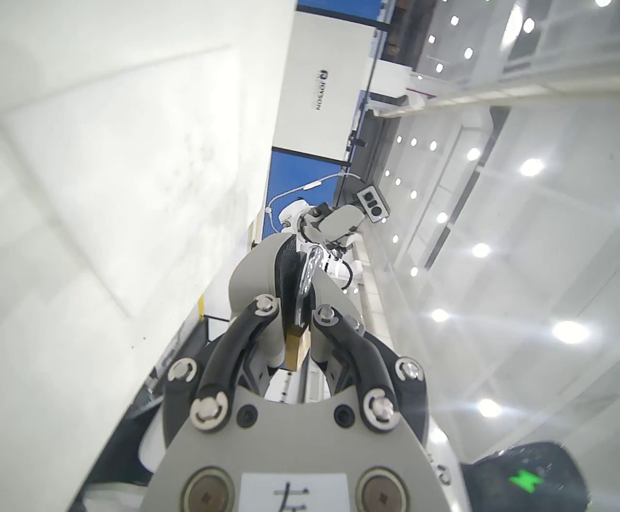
**What's the distance from my viewpoint to pixel [417, 182]? [meters] Roughly is fine.**
Approximately 9.6 meters.

**Looking at this photo, what's the depth of pixel [406, 113]? [meters] Roughly is fine.**
Approximately 10.2 meters.

**How far is pixel [543, 121] from where the picture was taken? [meters] Roughly is fine.**
Approximately 5.4 meters.

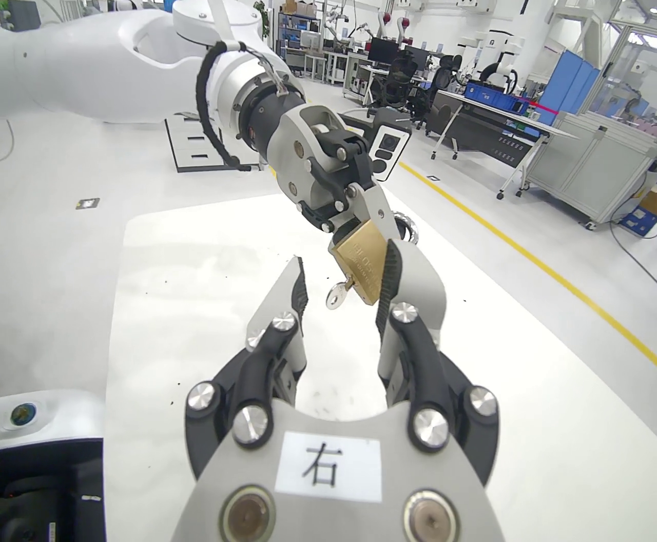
**What's the distance from my viewpoint to pixel [600, 360]? [meters] Roughly is fine.**
Approximately 1.2 meters.

**Looking at this photo, what's the depth of pixel [517, 432]? [meters] Roughly is fine.**
Approximately 0.3 meters.

**How far is pixel [419, 81] from where the picture was taken? [meters] Roughly is fine.**
Approximately 4.5 meters.

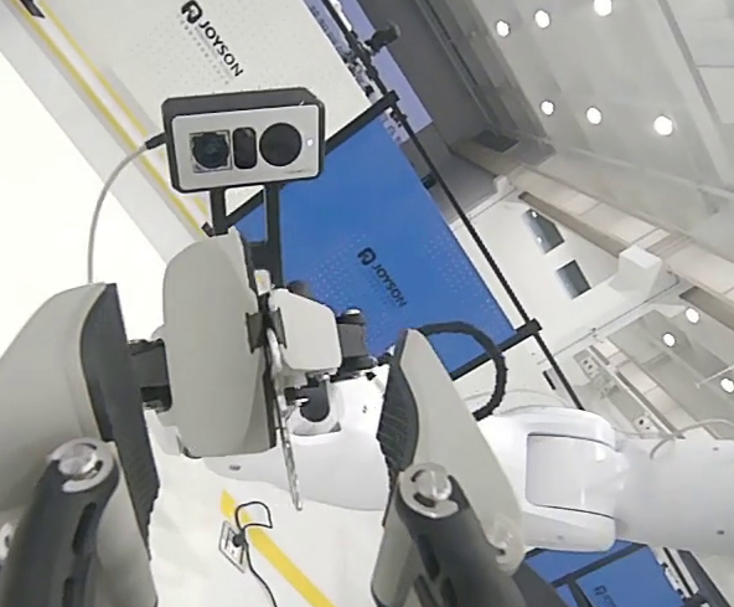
**What's the distance from my viewpoint to pixel [548, 188]? [meters] Roughly is fine.**
Approximately 9.6 meters.

**Looking at this photo, what's the depth of pixel [98, 68]? [meters] Roughly is fine.**
Approximately 2.7 meters.

**How far is pixel [694, 289] from where the picture was taken? [meters] Roughly is fine.**
Approximately 8.8 meters.

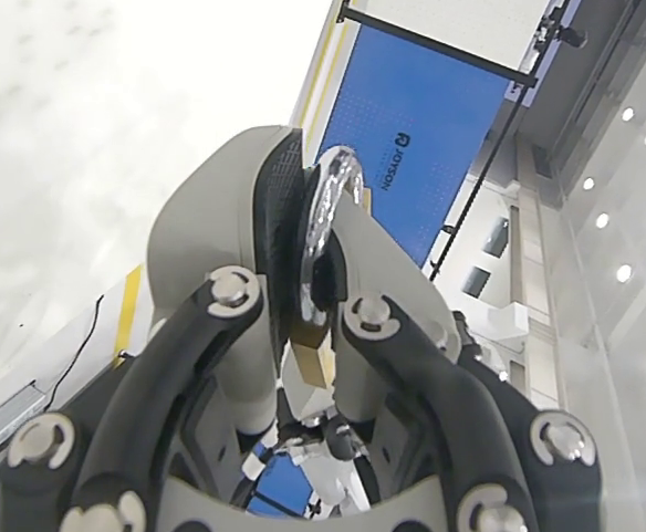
**What's the distance from my viewpoint to pixel [84, 378]? [meters] Roughly is fine.**
Approximately 2.1 meters.

**Looking at this photo, what's the depth of pixel [508, 327]? [meters] Roughly is fine.**
Approximately 9.6 meters.

**How far is pixel [516, 325] from where the picture was taken? [meters] Roughly is fine.**
Approximately 9.6 meters.

